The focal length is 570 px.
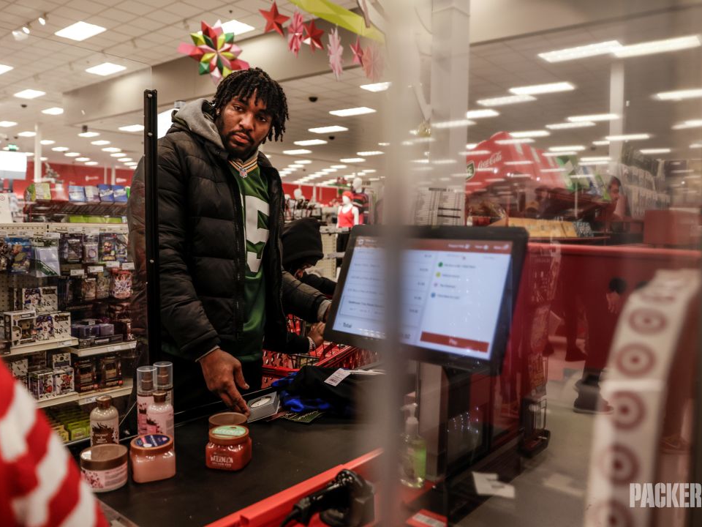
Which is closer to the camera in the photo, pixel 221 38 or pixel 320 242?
pixel 320 242

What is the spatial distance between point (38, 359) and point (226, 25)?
491 centimetres

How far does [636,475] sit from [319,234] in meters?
1.98

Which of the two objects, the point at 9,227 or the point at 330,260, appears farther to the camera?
the point at 330,260

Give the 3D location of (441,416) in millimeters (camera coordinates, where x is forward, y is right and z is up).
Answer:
(866, 138, -233)

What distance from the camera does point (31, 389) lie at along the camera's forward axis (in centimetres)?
335

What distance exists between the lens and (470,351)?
673 millimetres

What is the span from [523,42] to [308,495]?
550 centimetres

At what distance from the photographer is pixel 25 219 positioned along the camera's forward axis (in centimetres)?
423

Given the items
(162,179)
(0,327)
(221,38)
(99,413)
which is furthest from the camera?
(221,38)

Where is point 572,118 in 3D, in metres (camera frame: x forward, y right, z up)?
(1.48, 0.58, 0.38)

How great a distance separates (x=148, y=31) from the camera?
7124mm

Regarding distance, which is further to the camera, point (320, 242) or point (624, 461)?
point (320, 242)

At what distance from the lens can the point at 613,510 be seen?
74 centimetres

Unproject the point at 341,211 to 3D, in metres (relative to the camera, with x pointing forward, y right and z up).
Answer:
(7.36, -0.12, 0.67)

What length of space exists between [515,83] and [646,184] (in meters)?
6.36

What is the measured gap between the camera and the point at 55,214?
4.13 meters

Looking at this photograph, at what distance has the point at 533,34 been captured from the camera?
4.96m

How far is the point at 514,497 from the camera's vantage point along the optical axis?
0.86 meters

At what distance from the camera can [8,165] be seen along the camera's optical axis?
24.6 feet

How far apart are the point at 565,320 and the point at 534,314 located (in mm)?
58

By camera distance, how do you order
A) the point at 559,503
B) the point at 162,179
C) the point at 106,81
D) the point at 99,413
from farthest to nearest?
the point at 106,81
the point at 162,179
the point at 99,413
the point at 559,503

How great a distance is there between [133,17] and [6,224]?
429 cm
